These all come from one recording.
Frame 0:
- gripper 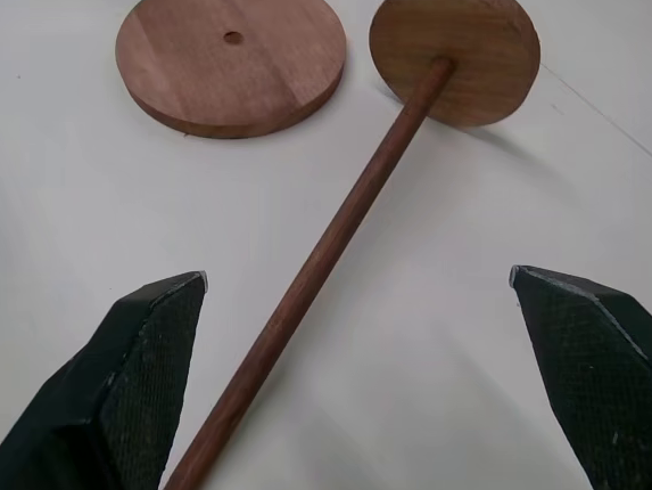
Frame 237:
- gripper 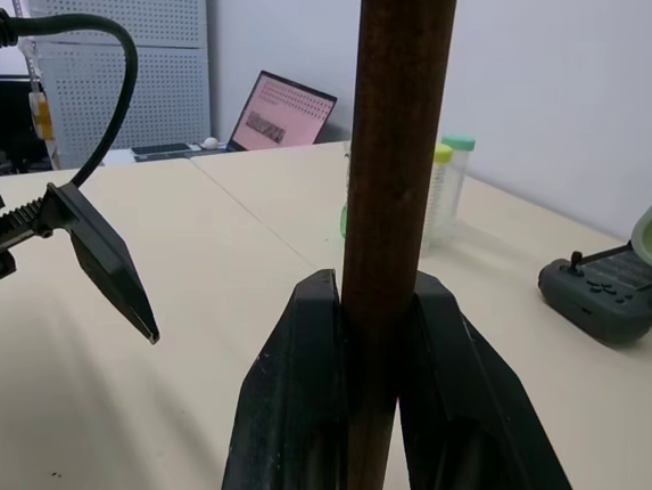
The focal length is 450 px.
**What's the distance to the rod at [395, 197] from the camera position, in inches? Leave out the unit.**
2.7

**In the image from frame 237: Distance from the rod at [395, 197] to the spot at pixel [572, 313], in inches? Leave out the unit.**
15.2

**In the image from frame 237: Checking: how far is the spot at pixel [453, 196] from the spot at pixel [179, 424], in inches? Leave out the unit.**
13.9

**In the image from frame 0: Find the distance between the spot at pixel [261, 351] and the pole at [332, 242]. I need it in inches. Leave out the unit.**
1.9

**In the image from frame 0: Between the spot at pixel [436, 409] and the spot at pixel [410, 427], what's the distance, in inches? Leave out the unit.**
0.5

